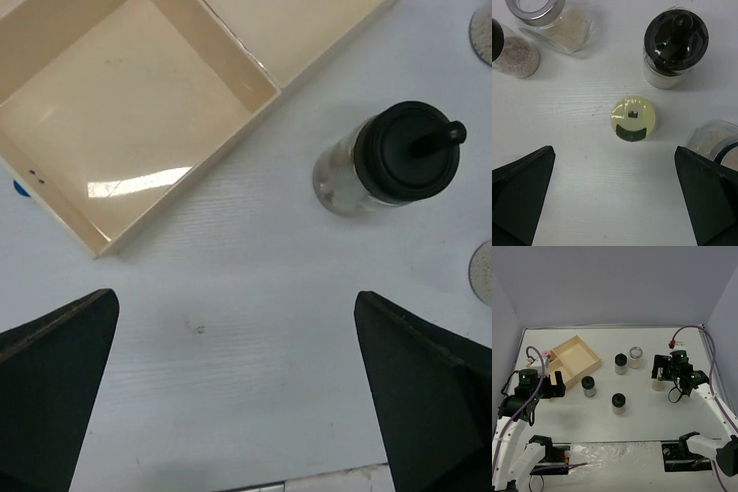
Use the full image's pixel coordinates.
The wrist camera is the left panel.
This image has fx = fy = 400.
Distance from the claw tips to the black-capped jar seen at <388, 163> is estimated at 144 mm.
